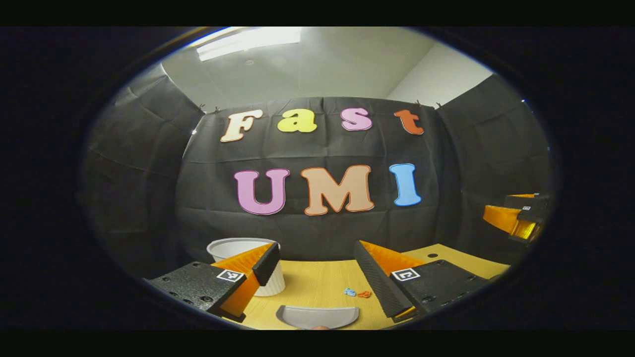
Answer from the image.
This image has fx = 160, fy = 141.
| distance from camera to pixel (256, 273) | 8.3 centimetres. |
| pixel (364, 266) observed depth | 11.6 centimetres. |
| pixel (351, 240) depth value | 71.0 centimetres. |
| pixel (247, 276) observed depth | 7.3 centimetres. |
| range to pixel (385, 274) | 7.3 centimetres. |
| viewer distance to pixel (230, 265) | 8.3 centimetres. |
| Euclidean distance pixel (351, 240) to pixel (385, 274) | 70.3 centimetres. |
